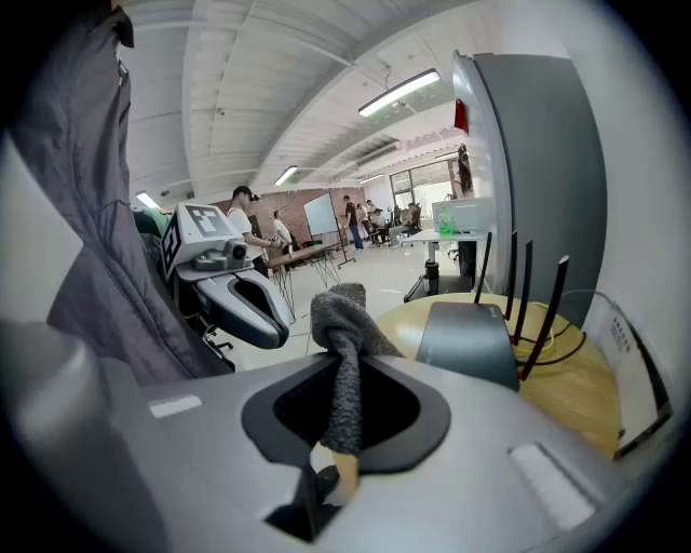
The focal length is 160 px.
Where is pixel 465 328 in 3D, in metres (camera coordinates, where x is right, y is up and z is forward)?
(0.241, -0.115, 0.283)

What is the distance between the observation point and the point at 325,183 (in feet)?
15.092

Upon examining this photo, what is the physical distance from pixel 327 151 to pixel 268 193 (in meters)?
2.002

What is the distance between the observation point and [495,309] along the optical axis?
0.300 meters

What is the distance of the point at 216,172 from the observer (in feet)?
9.046

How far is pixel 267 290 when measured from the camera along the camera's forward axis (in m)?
0.166

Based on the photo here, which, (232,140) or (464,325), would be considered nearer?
(464,325)

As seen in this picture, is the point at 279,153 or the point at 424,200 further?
the point at 424,200

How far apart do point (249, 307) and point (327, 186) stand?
518.8 cm

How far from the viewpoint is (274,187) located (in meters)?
4.124

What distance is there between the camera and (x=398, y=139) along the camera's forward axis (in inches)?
129.75

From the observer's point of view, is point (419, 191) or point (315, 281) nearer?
point (315, 281)

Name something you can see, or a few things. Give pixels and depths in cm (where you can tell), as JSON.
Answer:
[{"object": "table", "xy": [561, 399]}, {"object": "cloth", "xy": [344, 355], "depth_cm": 9.4}]

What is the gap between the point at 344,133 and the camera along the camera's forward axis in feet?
9.399

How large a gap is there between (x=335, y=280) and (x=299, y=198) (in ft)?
9.781

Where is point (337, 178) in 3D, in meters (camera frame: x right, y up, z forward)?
(-0.315, 2.758, 4.402)

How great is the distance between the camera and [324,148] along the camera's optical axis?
10.819 ft

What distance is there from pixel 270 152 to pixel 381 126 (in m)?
2.259
